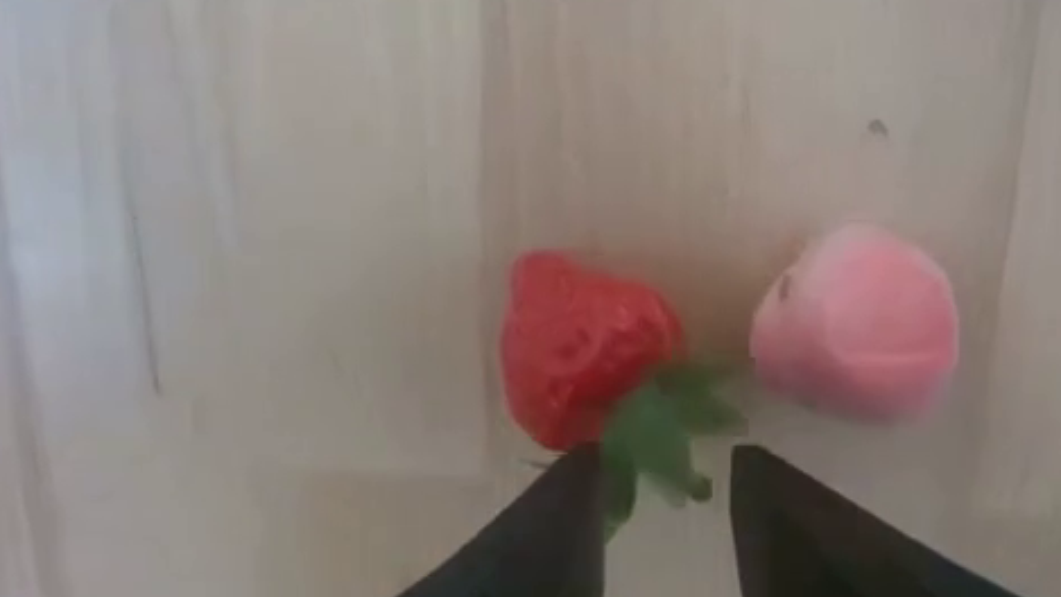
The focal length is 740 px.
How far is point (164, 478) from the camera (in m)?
0.149
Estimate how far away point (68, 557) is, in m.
0.155
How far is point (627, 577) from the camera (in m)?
0.147
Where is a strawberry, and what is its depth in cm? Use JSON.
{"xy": [607, 385], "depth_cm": 11.2}
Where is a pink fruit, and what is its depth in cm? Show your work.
Pixel: (854, 338)
Opposite edges: (821, 407), (904, 241)
Apparent size = sqrt((904 - 821)^2 + (407 - 241)^2) = 186 px
True size ≈ 2.8 cm
Distance from the camera = focal length * true size / apparent size = 740 * 2.8 / 186 = 11.1 cm
